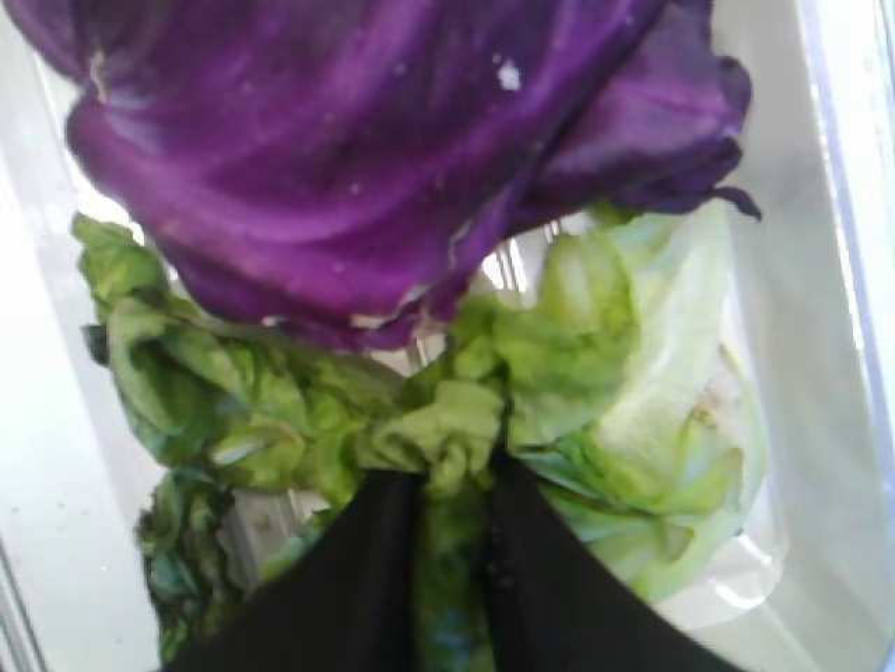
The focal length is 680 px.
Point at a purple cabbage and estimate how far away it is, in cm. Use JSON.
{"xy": [325, 160], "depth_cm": 9.4}
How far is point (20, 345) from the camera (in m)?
0.14
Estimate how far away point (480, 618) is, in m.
0.10
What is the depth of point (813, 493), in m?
0.14
